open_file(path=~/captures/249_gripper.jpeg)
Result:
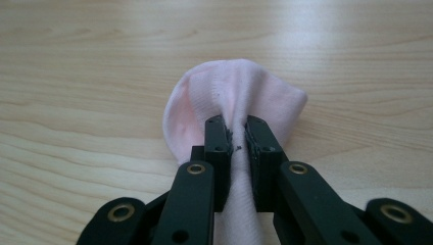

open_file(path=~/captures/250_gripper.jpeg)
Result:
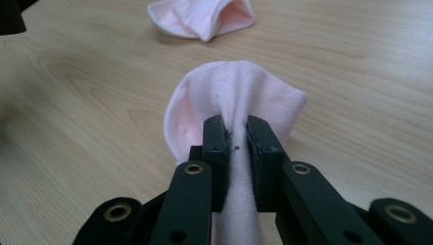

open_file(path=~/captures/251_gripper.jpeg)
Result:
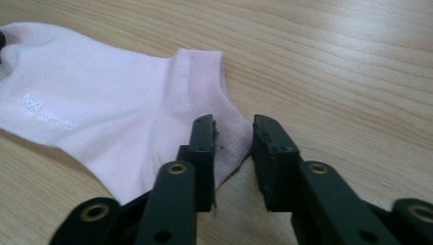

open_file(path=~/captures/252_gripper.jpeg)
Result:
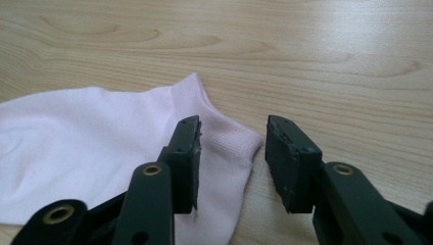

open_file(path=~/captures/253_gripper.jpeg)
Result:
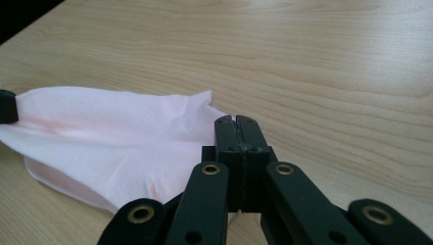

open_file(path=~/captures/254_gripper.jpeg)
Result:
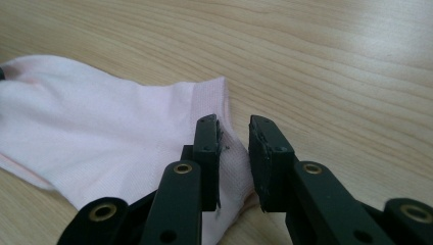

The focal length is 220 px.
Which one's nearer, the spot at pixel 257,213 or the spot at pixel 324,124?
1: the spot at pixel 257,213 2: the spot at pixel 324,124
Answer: 1
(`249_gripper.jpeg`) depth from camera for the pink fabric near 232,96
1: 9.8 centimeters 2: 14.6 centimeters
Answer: 1
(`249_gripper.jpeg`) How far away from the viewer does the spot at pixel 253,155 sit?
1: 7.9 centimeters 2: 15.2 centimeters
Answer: 1
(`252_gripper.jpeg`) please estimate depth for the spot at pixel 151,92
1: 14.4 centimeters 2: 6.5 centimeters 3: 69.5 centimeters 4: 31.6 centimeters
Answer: 1
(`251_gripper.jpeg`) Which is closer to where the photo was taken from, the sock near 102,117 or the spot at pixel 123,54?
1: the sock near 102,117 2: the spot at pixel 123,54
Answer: 1
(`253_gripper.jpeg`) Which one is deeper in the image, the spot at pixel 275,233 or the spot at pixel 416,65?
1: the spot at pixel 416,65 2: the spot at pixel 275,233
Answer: 1
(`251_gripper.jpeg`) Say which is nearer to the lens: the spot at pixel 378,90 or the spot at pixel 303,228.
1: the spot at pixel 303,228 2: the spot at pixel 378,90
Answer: 1
